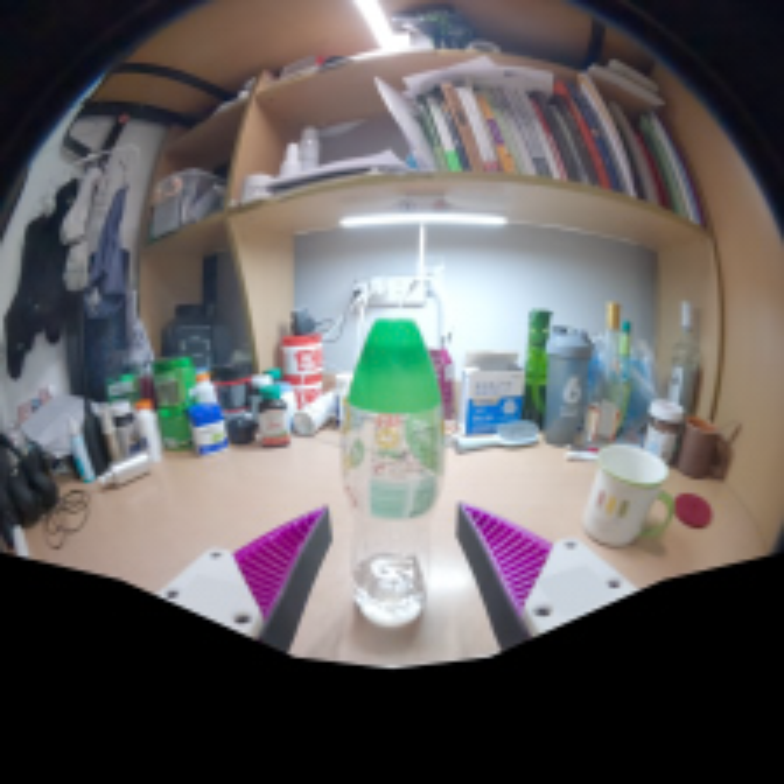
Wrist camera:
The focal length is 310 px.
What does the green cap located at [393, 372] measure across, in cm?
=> approx. 4.1 cm
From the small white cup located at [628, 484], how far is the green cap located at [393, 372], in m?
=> approx. 0.266 m
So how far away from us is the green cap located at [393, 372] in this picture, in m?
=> approx. 0.161 m
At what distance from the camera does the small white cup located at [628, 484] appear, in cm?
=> approx. 22.6 cm
